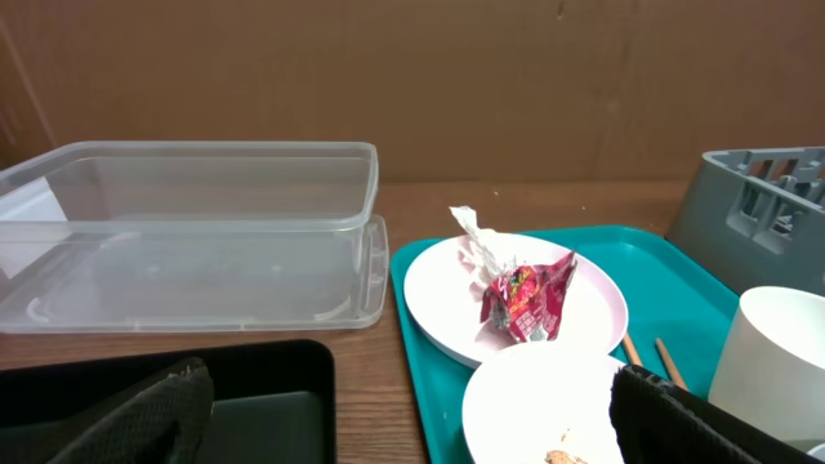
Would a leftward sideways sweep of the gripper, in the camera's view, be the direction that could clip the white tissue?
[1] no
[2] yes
[1]
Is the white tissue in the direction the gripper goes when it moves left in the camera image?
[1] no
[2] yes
[1]
